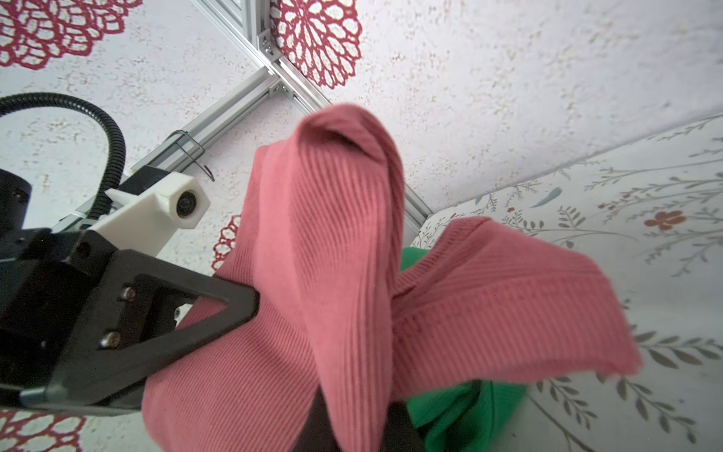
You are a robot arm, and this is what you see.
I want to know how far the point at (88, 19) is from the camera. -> 38.0 cm
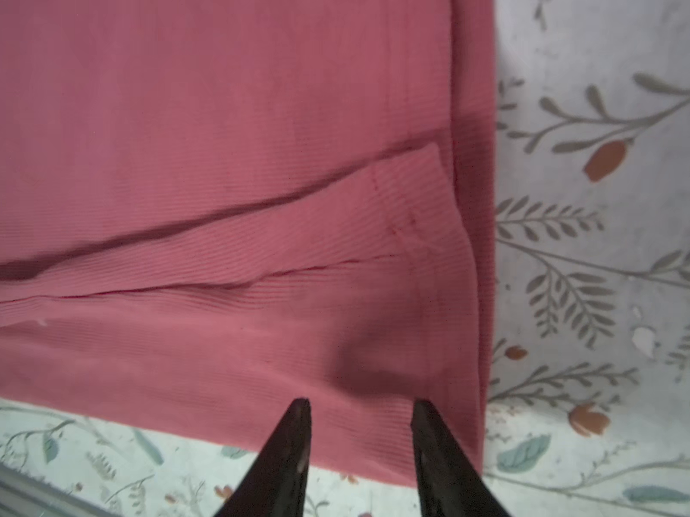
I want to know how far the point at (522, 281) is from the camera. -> 8.9 cm
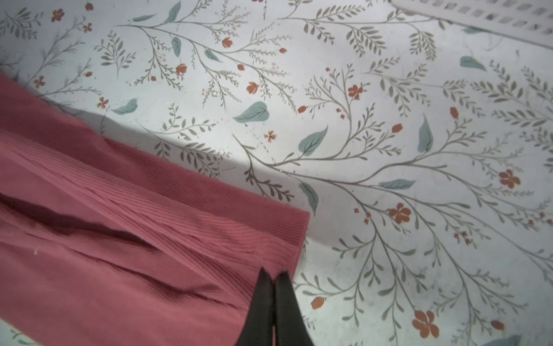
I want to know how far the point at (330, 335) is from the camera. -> 14.8 cm
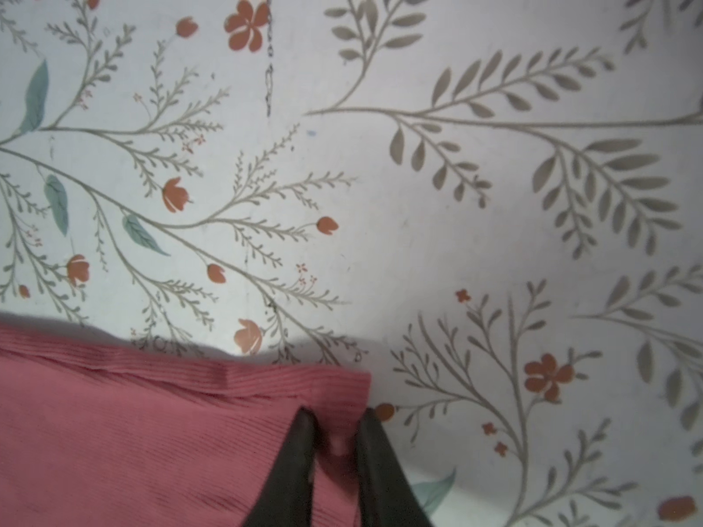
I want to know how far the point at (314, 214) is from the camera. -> 9.8 cm
